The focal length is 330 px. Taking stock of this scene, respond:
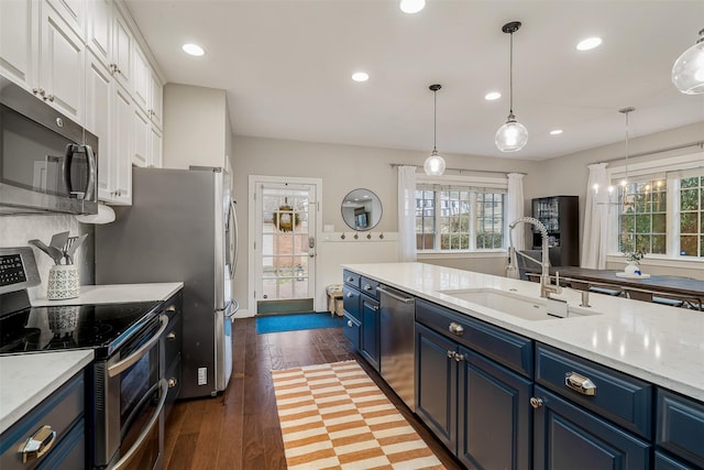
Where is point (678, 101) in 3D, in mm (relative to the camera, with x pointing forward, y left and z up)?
(3557, -3511, 1433)

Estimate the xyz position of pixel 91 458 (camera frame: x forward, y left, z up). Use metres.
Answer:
(1.03, 0.81, -0.70)

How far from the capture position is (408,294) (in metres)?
2.16

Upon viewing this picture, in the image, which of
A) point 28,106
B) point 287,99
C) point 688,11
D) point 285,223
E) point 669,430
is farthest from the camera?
point 285,223

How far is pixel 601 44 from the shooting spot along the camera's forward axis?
2.49 m

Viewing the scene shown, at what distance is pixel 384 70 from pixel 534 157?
4.61 meters

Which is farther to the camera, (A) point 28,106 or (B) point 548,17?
(B) point 548,17

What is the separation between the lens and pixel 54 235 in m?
1.82

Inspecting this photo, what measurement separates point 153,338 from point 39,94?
1.09 meters

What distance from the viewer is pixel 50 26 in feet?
4.58

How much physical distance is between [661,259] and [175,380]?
606cm

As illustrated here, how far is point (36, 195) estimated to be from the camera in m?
1.13

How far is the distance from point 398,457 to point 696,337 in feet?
4.67

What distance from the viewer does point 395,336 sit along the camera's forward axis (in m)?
2.31

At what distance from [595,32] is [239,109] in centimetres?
338

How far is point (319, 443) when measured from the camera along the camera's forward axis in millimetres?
1934

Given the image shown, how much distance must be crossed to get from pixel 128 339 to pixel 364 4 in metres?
2.20

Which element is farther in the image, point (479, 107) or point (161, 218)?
point (479, 107)

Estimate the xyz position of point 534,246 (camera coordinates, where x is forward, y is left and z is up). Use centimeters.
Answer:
(624, -344, -21)

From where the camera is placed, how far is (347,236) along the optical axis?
17.4ft

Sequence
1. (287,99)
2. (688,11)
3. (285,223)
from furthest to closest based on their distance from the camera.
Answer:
(285,223), (287,99), (688,11)

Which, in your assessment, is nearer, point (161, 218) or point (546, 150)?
point (161, 218)

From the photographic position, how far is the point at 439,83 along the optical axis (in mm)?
3145
